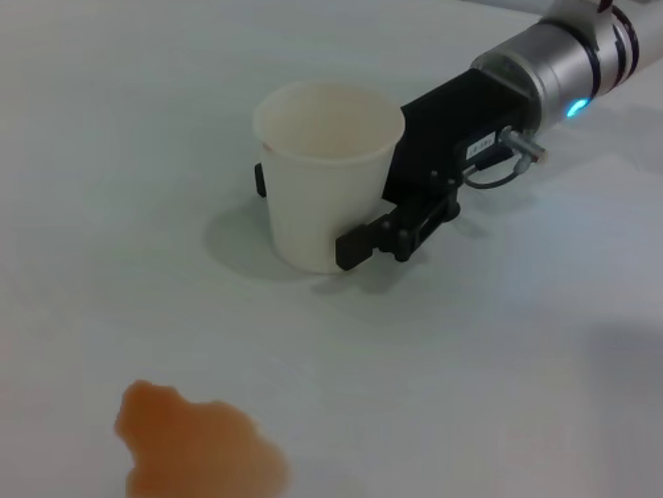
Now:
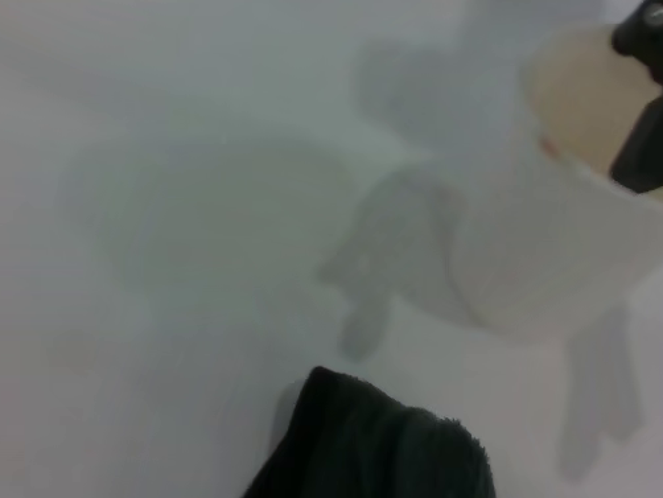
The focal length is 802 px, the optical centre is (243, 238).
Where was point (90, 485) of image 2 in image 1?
[57, 351]
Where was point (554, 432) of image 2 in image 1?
[351, 326]
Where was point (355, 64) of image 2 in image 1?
[237, 161]
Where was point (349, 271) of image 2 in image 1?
[225, 257]
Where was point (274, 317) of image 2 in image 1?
[175, 278]
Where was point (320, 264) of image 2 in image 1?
[206, 254]
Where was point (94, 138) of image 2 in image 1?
[65, 201]
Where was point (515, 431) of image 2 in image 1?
[326, 326]
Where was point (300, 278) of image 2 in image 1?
[193, 260]
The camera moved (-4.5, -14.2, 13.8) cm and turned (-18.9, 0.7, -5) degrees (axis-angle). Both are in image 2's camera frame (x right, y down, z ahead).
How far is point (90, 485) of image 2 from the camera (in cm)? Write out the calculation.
Same point in image 1: (57, 351)
Lens distortion: small
Without the rotation = (57, 351) rotated by (18.9, -0.7, 5) degrees = (47, 67)
Shift in y = 67 - 485 = -418 px
Pixels from centre = 67 - 238 = -171 px
Depth = (focal length * move down - pixels from centre * move ahead) / shift = (802 * (-14.2) - (-171) * 13.8) / (-418) = (-11388.4 - (-2359.8)) / (-418) = -9028.6 / (-418) = 21.6 cm
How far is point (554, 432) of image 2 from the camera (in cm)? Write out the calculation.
Same point in image 1: (351, 326)
Lens distortion: small
Without the rotation = (351, 326) rotated by (18.9, -0.7, 5) degrees = (346, 68)
Shift in y = 68 - 432 = -364 px
Pixels from centre = 68 - 238 = -170 px
Depth = (focal length * move down - pixels from centre * move ahead) / shift = (802 * (-14.2) - (-170) * 13.8) / (-364) = (-11388.4 - (-2346)) / (-364) = -9042.4 / (-364) = 24.8 cm
